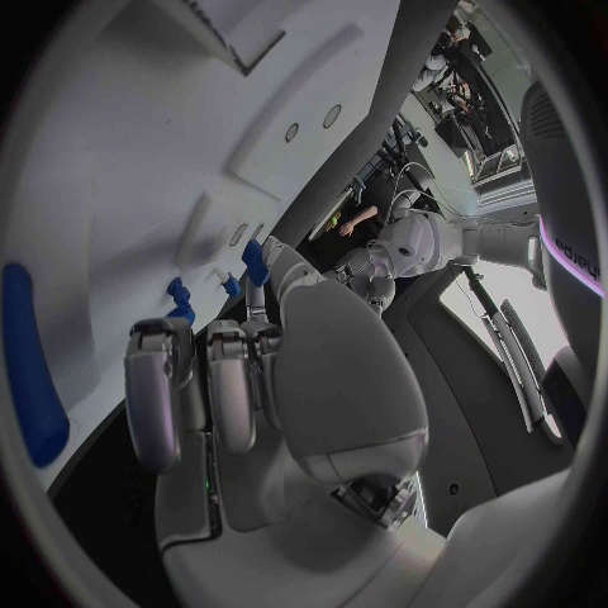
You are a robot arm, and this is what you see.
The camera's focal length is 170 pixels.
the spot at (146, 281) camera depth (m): 0.082
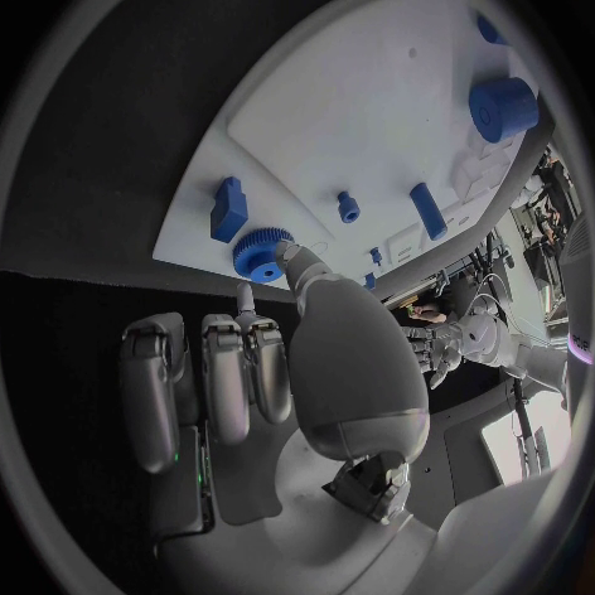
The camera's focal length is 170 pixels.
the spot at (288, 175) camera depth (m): 0.079
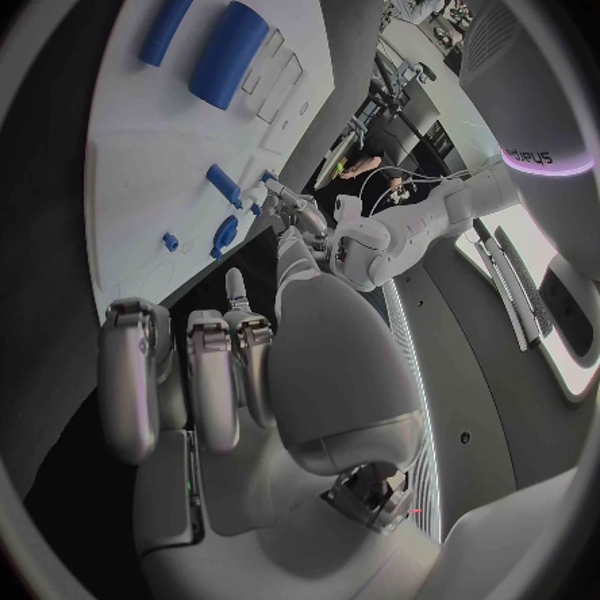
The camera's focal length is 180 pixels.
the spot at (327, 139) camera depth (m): 0.543
